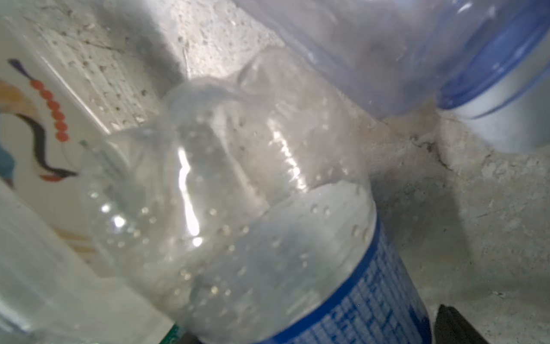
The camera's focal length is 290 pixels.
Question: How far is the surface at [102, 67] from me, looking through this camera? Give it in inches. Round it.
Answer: about 5 in

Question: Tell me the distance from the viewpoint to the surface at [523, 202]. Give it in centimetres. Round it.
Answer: about 10 cm

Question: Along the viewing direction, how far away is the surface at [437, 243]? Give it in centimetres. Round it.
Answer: about 11 cm

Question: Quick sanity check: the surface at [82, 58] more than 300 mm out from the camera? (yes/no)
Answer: no

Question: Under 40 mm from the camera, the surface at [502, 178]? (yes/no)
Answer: no

